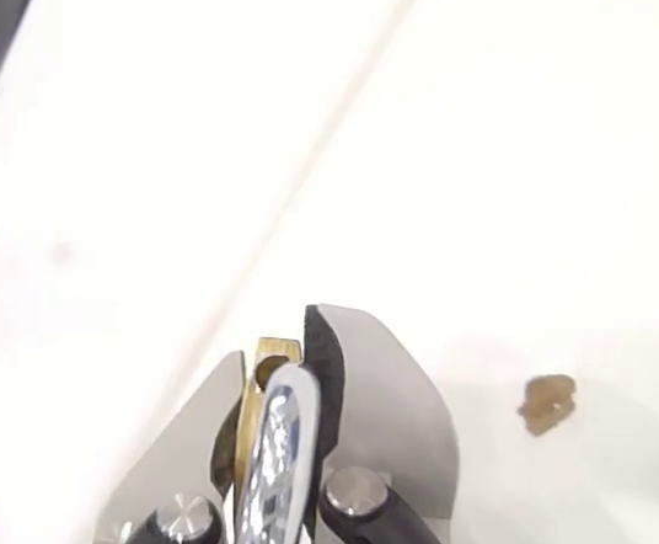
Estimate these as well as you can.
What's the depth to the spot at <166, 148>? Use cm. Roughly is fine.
The camera is 26 centimeters from the spot at <166, 148>.

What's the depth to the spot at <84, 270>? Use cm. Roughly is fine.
The camera is 27 centimeters from the spot at <84, 270>.

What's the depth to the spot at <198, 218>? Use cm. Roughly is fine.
The camera is 23 centimeters from the spot at <198, 218>.

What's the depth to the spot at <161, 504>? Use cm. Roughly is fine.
The camera is 8 centimeters from the spot at <161, 504>.

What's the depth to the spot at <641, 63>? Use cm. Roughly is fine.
The camera is 15 centimeters from the spot at <641, 63>.

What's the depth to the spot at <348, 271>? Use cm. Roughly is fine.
The camera is 18 centimeters from the spot at <348, 271>.

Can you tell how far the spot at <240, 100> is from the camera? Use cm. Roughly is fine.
Its depth is about 24 centimeters.

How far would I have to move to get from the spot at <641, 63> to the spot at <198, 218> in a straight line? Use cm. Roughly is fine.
About 15 centimeters, straight-line.

